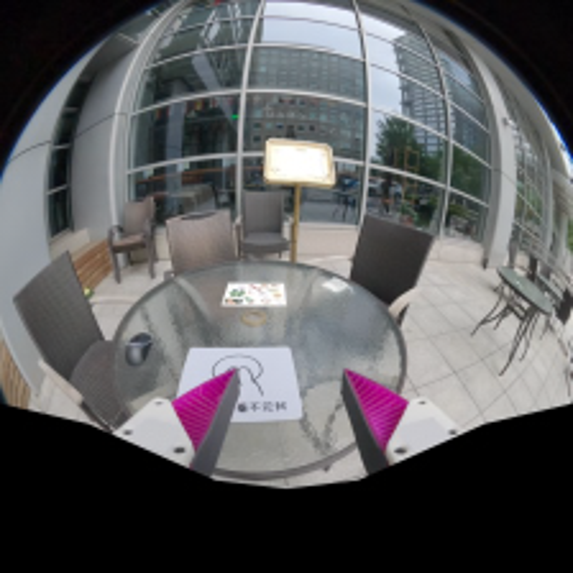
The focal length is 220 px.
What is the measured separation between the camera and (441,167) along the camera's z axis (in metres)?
2.73

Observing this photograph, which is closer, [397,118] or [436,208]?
[397,118]

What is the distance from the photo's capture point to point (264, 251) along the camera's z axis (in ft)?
7.67

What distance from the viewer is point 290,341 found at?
59.0 cm

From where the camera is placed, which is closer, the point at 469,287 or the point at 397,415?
the point at 397,415

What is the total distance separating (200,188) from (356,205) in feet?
7.59

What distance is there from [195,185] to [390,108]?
123.91 inches

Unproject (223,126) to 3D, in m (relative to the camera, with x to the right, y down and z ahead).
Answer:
(-0.849, -2.140, 2.352)

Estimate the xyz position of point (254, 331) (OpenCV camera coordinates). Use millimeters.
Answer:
(-92, 128, 620)

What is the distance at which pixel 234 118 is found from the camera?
7.548 feet

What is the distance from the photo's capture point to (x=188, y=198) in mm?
2859

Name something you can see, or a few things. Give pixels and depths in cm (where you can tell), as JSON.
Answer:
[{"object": "white mat", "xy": [269, 379], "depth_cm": 46.8}, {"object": "round glass table", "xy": [154, 328]}, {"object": "mouse", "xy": [139, 349], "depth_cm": 46.8}, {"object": "sign stand", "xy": [300, 164], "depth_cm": 121.6}]

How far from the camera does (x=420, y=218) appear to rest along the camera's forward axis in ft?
10.53

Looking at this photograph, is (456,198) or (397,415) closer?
(397,415)

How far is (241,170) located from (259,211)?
25.09 inches

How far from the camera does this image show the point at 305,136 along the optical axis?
99.01 inches

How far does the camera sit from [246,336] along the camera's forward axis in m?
0.60

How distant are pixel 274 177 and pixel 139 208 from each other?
237.4 cm
